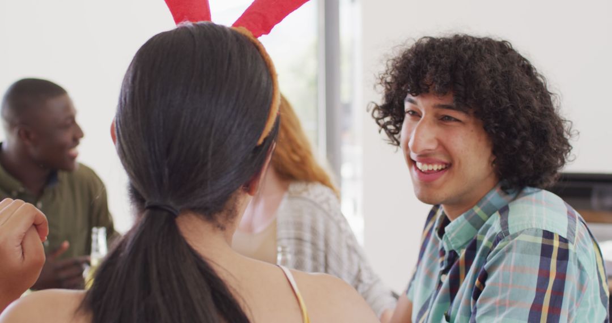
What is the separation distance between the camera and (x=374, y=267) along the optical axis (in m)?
3.44

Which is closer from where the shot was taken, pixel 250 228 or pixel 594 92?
pixel 250 228

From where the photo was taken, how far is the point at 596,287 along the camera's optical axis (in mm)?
1133

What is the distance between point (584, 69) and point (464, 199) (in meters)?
1.79

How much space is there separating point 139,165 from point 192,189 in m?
0.07

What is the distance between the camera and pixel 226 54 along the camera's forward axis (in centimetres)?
74

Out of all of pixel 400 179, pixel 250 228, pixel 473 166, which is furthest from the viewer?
pixel 400 179

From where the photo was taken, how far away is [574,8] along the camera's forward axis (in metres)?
2.77

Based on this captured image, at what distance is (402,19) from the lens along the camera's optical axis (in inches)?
125

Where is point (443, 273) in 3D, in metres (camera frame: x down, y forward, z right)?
(0.26, 1.35, 0.32)

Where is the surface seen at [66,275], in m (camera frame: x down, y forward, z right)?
(0.34, 1.74, -0.71)

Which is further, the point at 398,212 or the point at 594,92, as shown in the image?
the point at 398,212

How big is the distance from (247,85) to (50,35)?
229cm

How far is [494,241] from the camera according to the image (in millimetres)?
1174

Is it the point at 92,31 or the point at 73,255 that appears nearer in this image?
the point at 73,255

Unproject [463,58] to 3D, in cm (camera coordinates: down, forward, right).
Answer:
(-24, 137, 37)

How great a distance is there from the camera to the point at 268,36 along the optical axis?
3.58 meters

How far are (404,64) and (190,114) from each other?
92 centimetres

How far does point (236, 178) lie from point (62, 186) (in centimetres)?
162

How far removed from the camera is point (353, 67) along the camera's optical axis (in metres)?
3.82

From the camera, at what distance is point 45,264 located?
174cm

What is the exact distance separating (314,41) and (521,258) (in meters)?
2.89

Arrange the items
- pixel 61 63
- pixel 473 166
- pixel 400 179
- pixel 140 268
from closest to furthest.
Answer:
pixel 140 268, pixel 473 166, pixel 61 63, pixel 400 179
